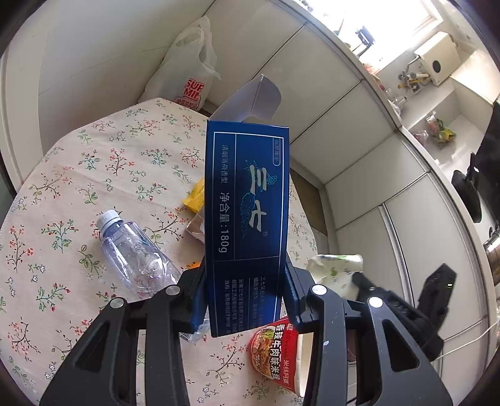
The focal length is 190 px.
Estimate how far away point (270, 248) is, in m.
0.09
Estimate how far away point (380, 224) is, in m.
0.78
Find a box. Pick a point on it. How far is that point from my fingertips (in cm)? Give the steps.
Where the fingertips would meet: at (245, 256), depth ~ 13.1 cm
Box: at (247, 166), depth ~ 8.6 cm
Forward = object depth - fingertip depth = 8.6 - 13.1 = -4.5 cm
Right of the fingertips ~ 0.1 cm
Down from the fingertips ~ -5.3 cm
Distance = sqrt(forward**2 + right**2 + down**2) = sqrt((-4.5)**2 + 0.1**2 + (-5.3)**2) = 7.0 cm
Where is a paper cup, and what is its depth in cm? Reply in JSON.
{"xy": [280, 353], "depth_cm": 19.7}
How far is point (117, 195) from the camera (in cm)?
23.6
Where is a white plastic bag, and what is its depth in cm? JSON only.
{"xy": [183, 79], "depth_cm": 62.7}
